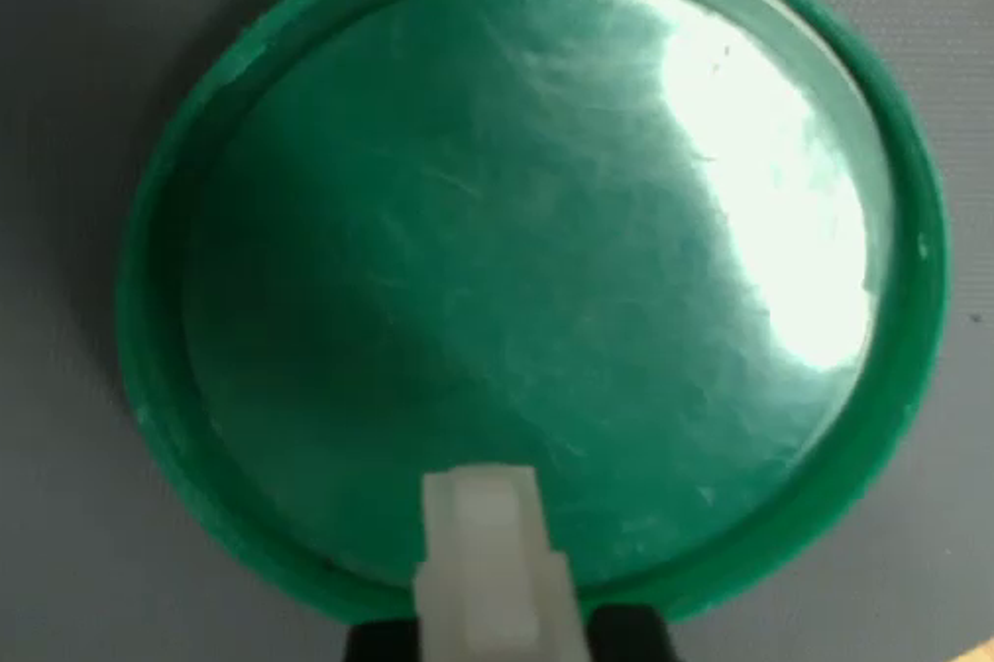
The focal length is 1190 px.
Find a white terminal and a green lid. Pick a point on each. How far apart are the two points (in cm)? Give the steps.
White terminal: pixel (501, 602), depth ≈ 9.4 cm
Green lid: pixel (533, 248), depth ≈ 13.1 cm
Gap across the image ≈ 2.8 cm
Depth gap = 13.1 − 9.4 = 3.7 cm
Distance = √(gap across the image² + depth gap²) = √(2.8² + 3.7²) = 4.6 cm
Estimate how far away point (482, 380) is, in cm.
13.7
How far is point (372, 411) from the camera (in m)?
0.138
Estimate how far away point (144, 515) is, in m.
0.146
